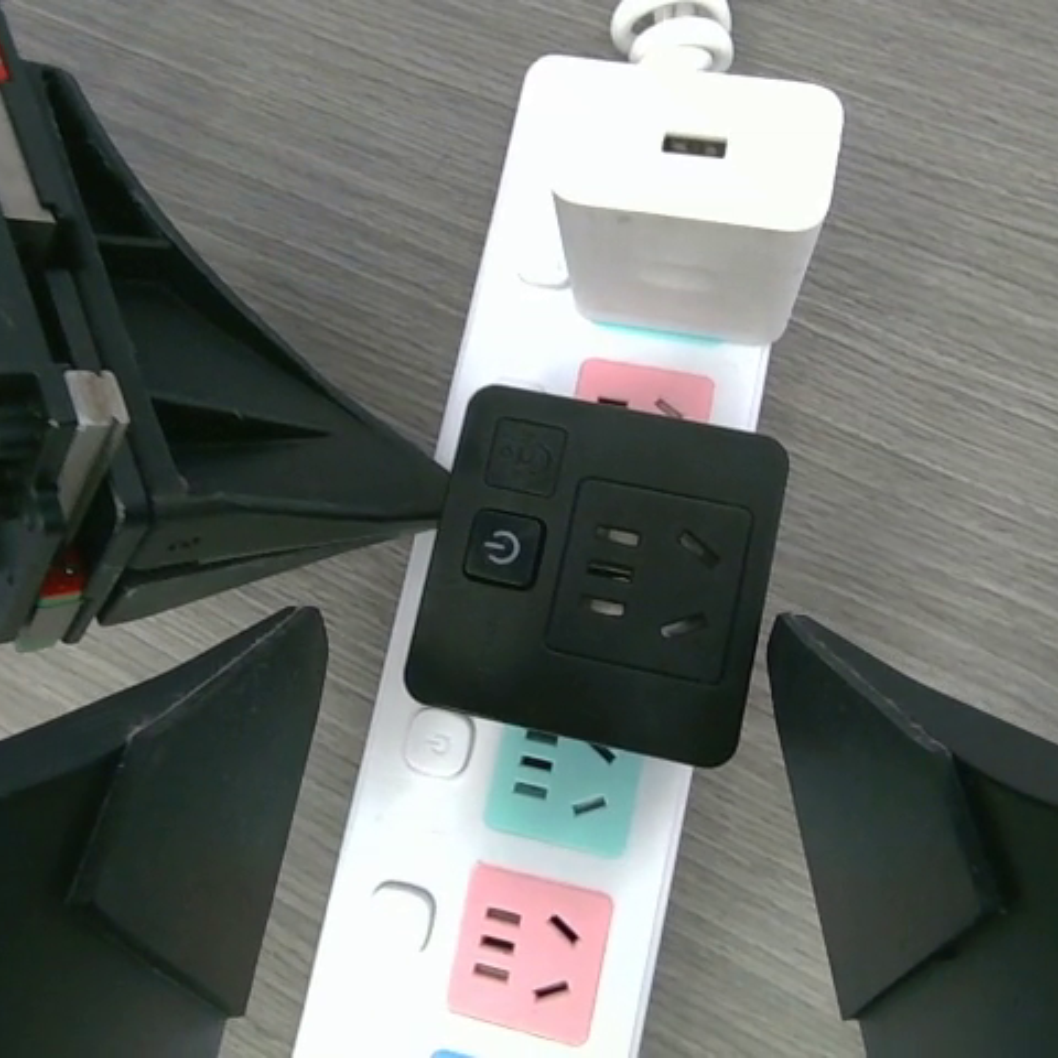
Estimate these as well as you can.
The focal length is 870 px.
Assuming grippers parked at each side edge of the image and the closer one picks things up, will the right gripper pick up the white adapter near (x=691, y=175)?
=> Yes.
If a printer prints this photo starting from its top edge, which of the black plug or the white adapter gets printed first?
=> The white adapter.
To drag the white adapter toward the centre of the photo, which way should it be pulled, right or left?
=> Left.
